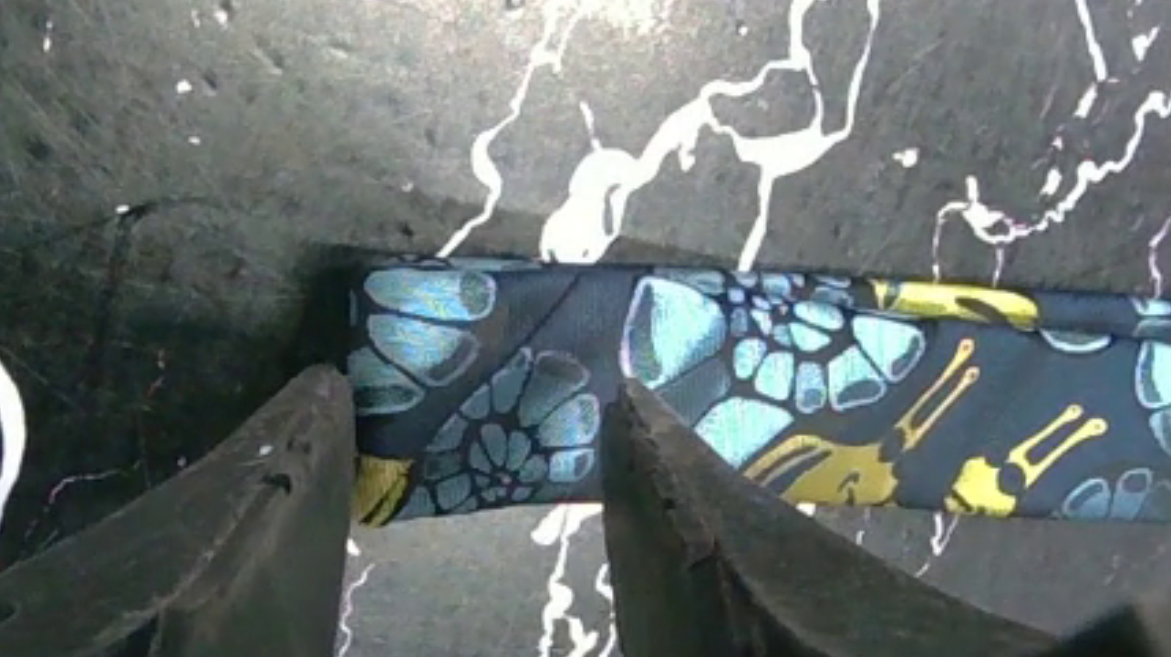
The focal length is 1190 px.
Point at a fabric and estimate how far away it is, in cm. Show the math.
Pixel: (876, 392)
Edge pixels: (1008, 513), (1013, 292)
Size in the image = √((1013 - 1008)² + (513 - 292)²) = 221 px
Real size ≈ 3.7 cm
Depth = focal length × real size / size in the image = 1190 × 3.7 / 221 = 19.9 cm
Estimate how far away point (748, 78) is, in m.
0.180
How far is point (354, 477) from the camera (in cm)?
15.2
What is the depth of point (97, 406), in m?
0.156
